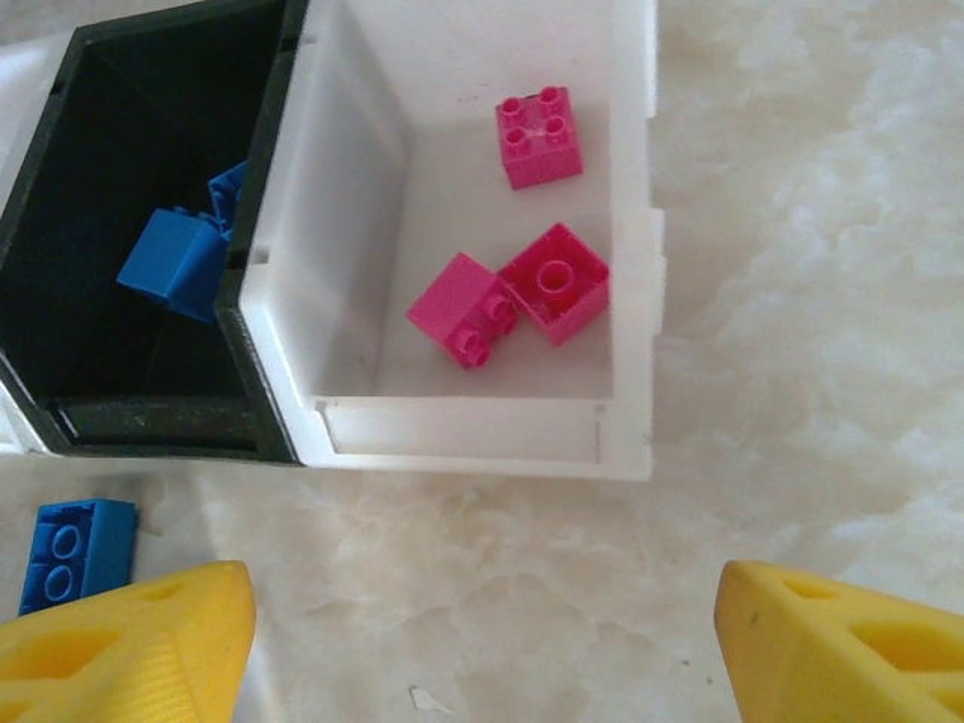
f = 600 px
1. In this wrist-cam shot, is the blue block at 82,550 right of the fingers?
nope
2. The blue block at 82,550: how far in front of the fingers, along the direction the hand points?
4.5 inches
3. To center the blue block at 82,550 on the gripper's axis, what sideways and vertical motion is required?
6.4 inches to the left, 3.9 inches down
